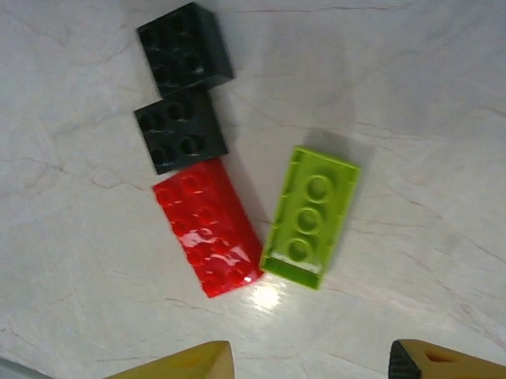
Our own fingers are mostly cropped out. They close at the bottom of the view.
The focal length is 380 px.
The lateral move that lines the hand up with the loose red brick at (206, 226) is 1.9 inches left.
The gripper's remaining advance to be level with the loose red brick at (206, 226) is 3.7 inches.
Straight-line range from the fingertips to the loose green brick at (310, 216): 3.7 inches.
